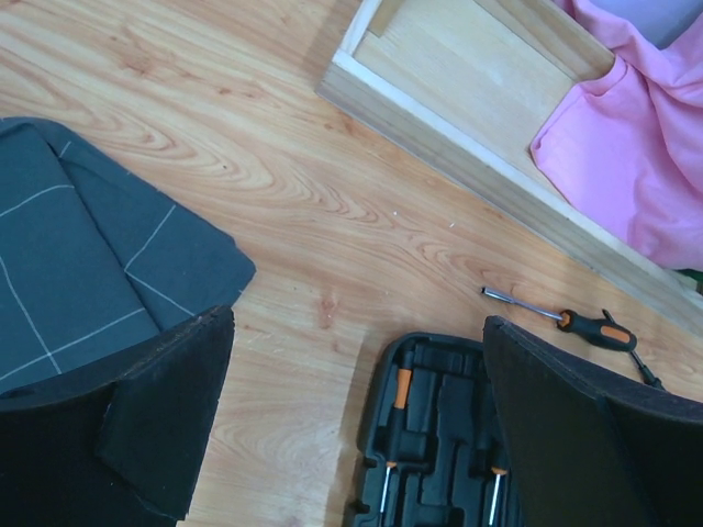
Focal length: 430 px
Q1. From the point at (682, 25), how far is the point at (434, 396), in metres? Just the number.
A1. 0.520

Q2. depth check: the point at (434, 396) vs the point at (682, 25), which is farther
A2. point at (682, 25)

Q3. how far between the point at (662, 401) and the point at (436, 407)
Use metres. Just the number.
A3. 0.306

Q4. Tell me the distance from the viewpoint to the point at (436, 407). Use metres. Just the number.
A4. 0.367

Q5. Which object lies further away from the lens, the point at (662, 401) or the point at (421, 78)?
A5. point at (421, 78)

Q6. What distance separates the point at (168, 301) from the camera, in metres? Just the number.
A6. 0.313

